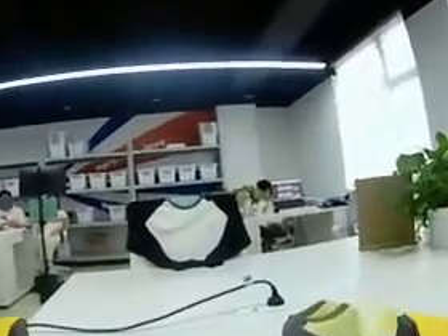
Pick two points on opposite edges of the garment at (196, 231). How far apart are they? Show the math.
Physical size ≈ 45.7 cm
Edge pixels: (129, 237), (245, 228)
Size in pixels = sqrt((245 - 129)^2 + (237 - 228)^2) = 116 px
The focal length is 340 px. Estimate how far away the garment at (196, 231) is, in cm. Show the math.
Distance from the camera = focal length * physical size / size in pixels = 340 * 45.7 / 116 = 133.9 cm
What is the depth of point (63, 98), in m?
4.695
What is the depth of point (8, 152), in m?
4.946
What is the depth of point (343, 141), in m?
4.368
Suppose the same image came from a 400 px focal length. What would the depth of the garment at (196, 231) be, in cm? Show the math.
Distance from the camera = focal length * physical size / size in pixels = 400 * 45.7 / 116 = 157.6 cm
